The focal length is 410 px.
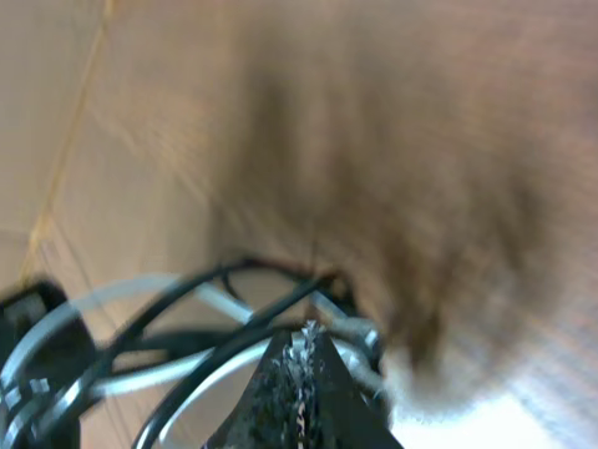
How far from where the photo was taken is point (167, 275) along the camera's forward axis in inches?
15.83

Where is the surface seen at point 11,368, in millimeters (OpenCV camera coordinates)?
(-105, 53, 144)

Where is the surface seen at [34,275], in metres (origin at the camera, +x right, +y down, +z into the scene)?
(-0.475, 0.090, 0.708)

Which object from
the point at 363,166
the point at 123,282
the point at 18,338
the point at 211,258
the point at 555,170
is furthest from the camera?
the point at 123,282

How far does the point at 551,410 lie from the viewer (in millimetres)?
176

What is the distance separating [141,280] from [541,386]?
1.253 feet

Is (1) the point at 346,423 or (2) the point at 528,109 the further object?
(2) the point at 528,109

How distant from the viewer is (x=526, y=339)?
18.6cm

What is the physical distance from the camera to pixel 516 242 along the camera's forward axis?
0.195m

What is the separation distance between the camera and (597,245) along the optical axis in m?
0.174

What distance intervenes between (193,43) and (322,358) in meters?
0.446

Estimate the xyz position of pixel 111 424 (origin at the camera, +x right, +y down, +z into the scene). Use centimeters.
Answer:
(-20.5, 21.9, 43.5)

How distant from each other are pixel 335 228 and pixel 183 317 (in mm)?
186

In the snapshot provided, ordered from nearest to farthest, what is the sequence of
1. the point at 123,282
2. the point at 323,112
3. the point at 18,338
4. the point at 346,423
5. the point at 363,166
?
the point at 346,423 → the point at 18,338 → the point at 363,166 → the point at 323,112 → the point at 123,282

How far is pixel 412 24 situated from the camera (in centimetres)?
25.3

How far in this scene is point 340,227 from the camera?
0.876 ft

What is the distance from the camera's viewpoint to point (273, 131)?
1.073 ft

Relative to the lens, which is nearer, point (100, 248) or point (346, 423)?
point (346, 423)

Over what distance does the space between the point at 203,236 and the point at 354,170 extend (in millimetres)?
168

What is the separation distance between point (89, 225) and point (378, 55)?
47.4 centimetres

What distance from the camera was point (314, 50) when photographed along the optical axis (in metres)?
0.310

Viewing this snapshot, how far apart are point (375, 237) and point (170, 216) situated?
0.249 m
